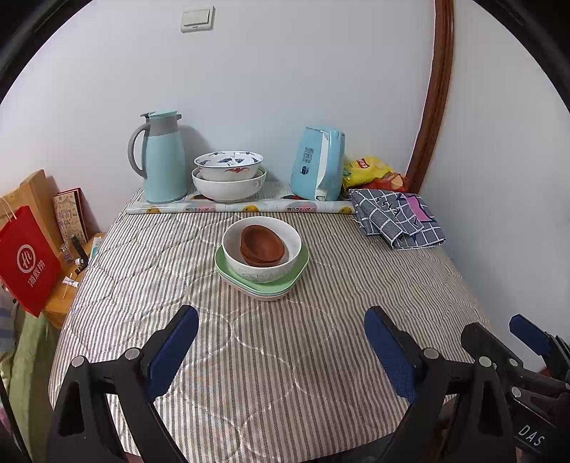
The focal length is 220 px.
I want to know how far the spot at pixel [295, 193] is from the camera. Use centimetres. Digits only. 60.1
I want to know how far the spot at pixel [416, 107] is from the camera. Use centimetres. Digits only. 55.6
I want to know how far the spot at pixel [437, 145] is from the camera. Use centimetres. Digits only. 58.5
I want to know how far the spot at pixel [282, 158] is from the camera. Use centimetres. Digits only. 64.0
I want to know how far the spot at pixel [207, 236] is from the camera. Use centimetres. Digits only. 43.7
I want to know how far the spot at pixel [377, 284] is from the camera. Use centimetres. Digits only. 39.1
